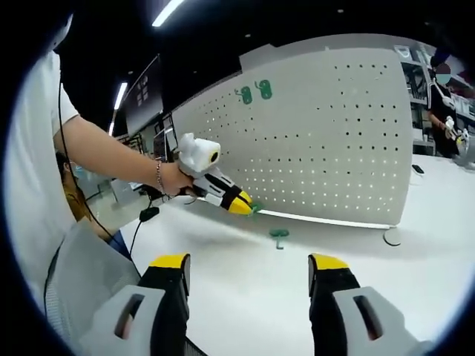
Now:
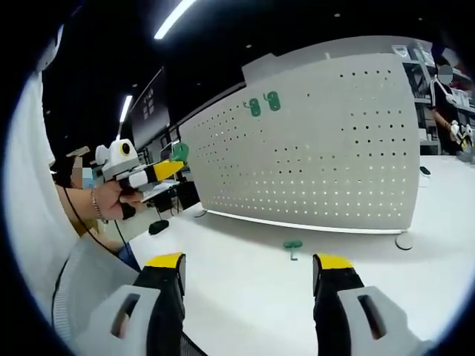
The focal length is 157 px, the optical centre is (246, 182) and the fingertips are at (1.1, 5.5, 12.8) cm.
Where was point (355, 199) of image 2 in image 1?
[344, 191]
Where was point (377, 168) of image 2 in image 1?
[367, 161]
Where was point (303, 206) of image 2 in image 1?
[291, 195]
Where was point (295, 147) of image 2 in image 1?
[285, 136]
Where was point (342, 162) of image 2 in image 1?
[332, 153]
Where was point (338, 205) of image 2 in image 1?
[326, 196]
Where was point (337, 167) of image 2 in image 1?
[326, 158]
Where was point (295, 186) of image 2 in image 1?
[284, 175]
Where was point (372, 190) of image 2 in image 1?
[361, 183]
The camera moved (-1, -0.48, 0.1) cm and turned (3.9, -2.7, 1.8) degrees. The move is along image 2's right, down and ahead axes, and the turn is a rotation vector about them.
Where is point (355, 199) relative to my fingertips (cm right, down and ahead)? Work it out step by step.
In image 1: (344, 191)
Lens distortion: too large to triangulate
Depth ≈ 26.9 cm
Right of the camera ≈ 22.8 cm
Down from the camera ≈ 3.5 cm
From the fingertips = (right, down, depth) − fingertips = (22.8, 3.5, 26.9) − (1.1, 5.5, 12.8) = (21.7, -2.0, 14.1) cm
Would the fingertips close on that exact spot? no
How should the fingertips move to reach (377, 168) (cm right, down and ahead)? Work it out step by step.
In image 1: (367, 161)
Lens distortion: too large to triangulate
Depth ≈ 22.1 cm
Right of the camera ≈ 24.9 cm
Down from the camera ≈ -2.6 cm
From the fingertips = (right, down, depth) − fingertips = (24.9, -2.6, 22.1) − (1.1, 5.5, 12.8) = (23.8, -8.1, 9.3) cm
Would the fingertips close on that exact spot? no
